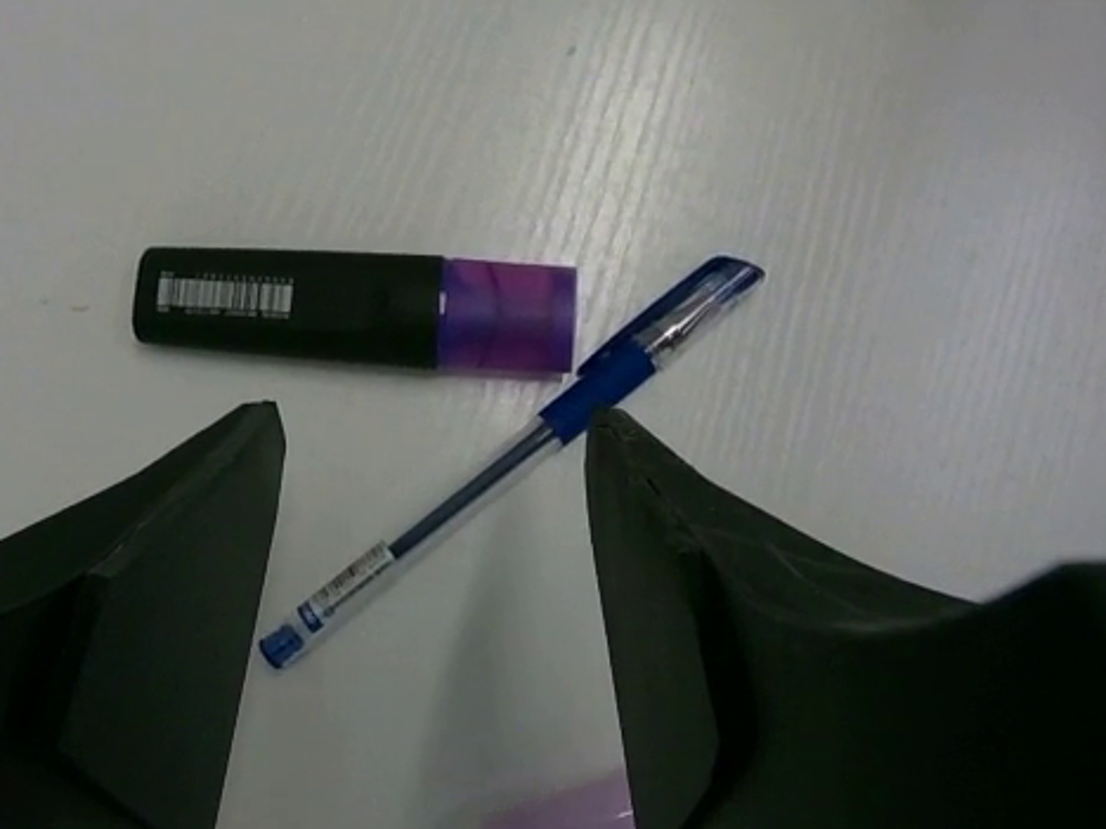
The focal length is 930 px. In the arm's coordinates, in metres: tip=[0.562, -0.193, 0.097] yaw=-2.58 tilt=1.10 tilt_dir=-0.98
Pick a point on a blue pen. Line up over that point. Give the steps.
Blue pen: at (643, 346)
Where the gripper would land: (456, 466)
Offset right in the picture: about 0.046 m
Offset up in the picture: about 0.028 m
Picture right, in the arm's axes = (cos(yaw), sin(yaw)) = (cos(-2.58), sin(-2.58)) = (-0.846, -0.533)
Picture up, in the arm's axes = (-sin(yaw), cos(yaw)) = (0.533, -0.846)
Move = offset right * picture right + offset up * picture up = 0.046 * (-0.846, -0.533) + 0.028 * (0.533, -0.846) = (-0.024, -0.048) m
Target = tip + move = (0.562, -0.193) + (-0.024, -0.048) = (0.538, -0.241) m
Length of the move = sqrt((-0.024)^2 + (-0.048)^2) = 0.054 m
Lined up before the move (within 0.02 m)? 0.054 >= 0.02, so no
